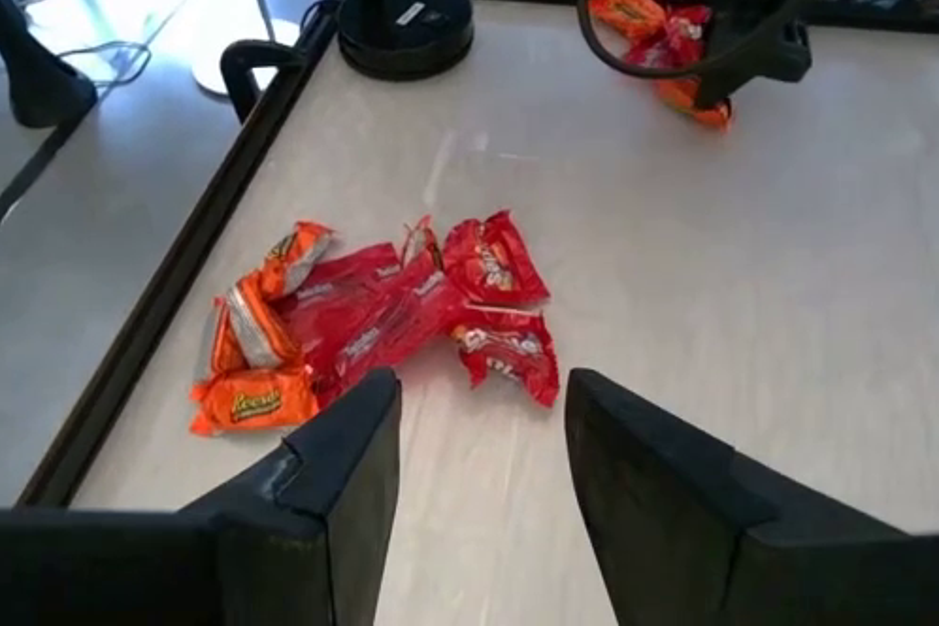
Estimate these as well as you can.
Compared with the black round stand at (406, 25), the orange wrapper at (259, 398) is, in distance from the camera, closer.
With respect to the black round stand at (406, 25), the orange wrapper is positioned to the left in the frame.
The vertical direction in the picture that takes the black round stand at (406, 25) to the orange wrapper is down.
